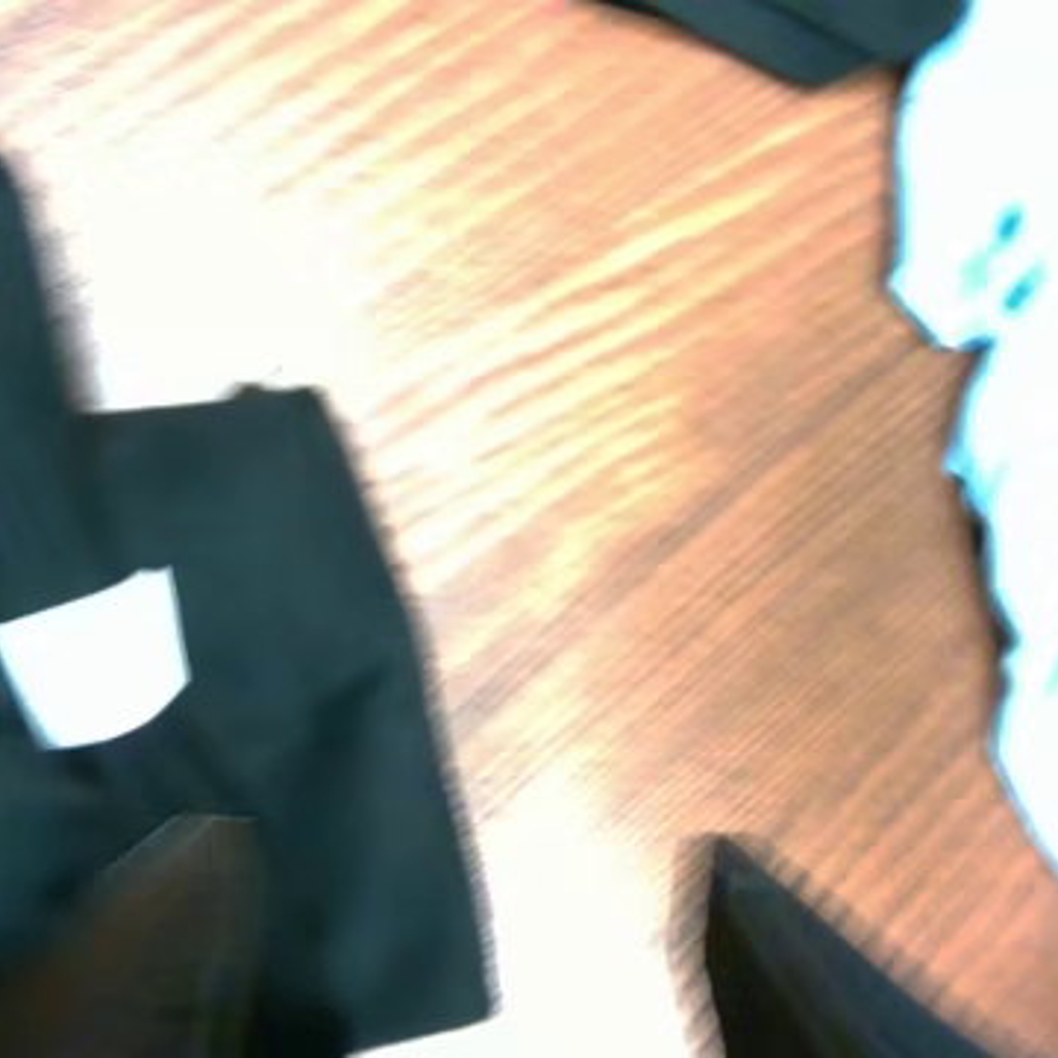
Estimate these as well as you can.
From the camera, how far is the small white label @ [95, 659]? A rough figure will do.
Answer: 0.18 meters.
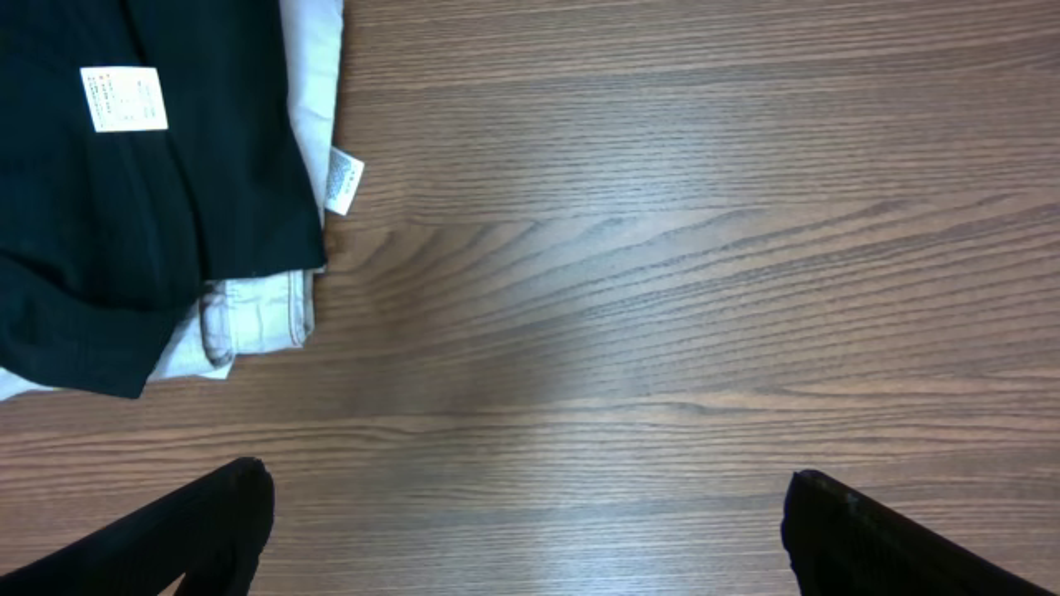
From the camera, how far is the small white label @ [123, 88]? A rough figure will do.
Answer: 0.23 meters.
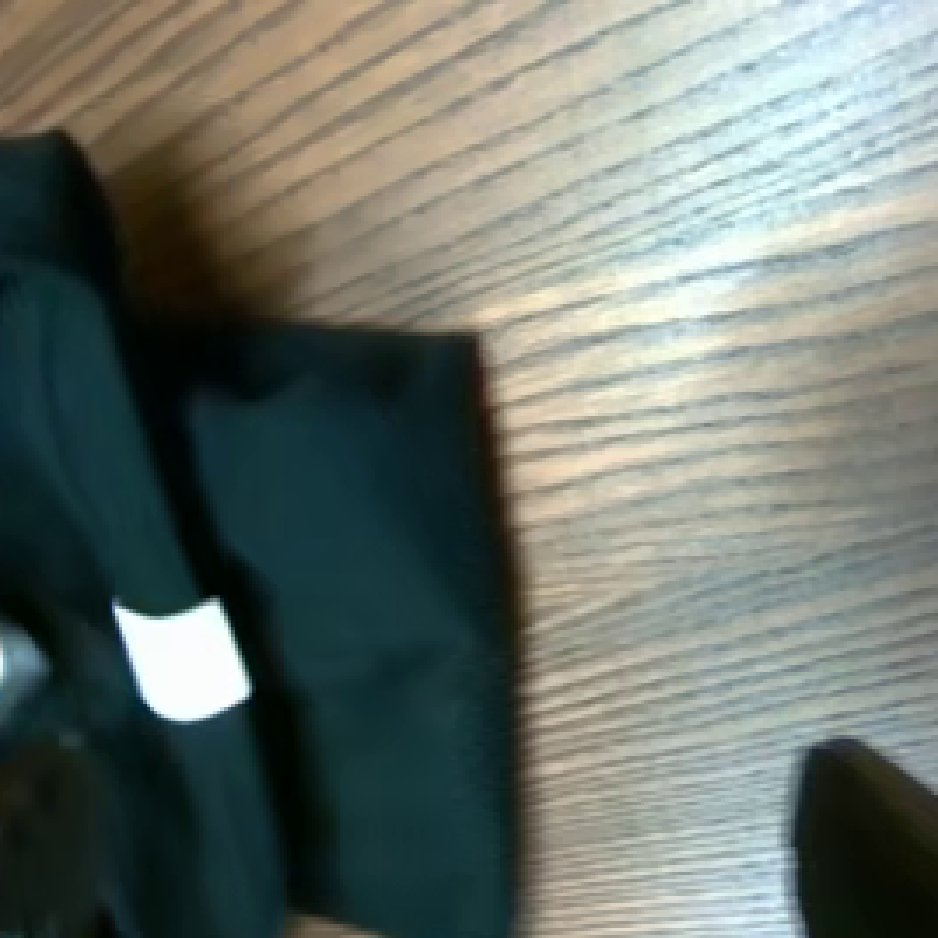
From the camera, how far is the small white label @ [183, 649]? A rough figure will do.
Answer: 0.25 meters.
